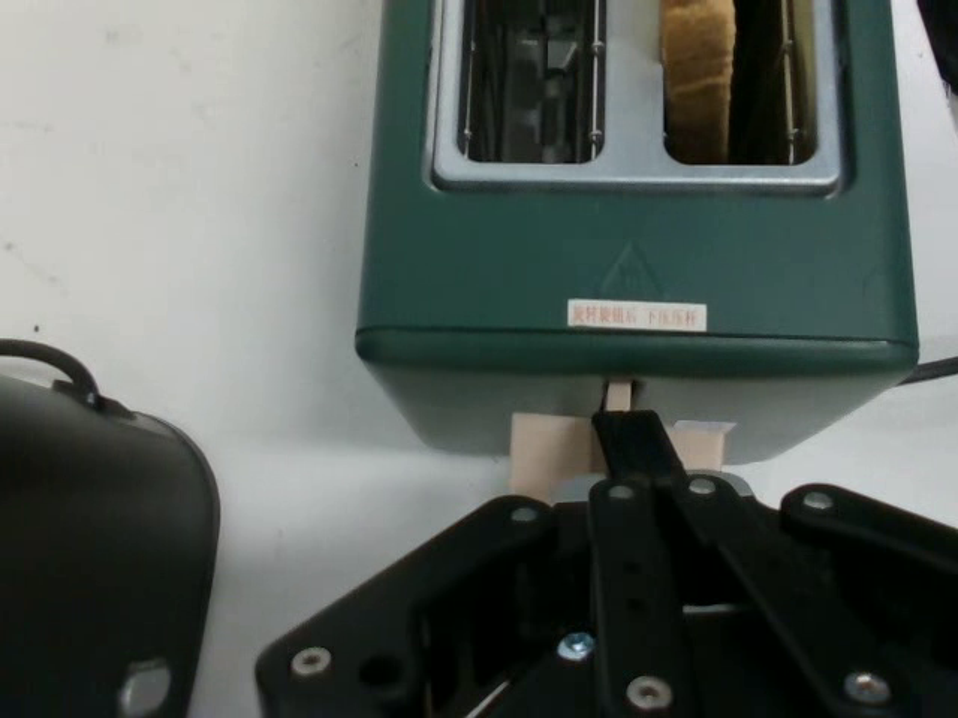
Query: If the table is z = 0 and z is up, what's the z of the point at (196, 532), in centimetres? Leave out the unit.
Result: 2.4
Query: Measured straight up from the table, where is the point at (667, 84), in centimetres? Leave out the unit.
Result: 15.3
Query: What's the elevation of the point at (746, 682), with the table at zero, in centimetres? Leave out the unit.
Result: 24.0
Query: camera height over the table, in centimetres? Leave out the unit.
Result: 35.3
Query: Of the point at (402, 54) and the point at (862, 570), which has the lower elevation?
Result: point at (402, 54)
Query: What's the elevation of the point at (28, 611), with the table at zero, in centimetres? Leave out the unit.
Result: 11.6
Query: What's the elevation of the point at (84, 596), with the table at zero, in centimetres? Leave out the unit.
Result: 9.1
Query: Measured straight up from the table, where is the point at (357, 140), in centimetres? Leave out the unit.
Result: 0.0
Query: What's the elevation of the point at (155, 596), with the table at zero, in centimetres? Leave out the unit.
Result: 4.8
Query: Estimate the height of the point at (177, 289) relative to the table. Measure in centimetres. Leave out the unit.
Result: 0.0
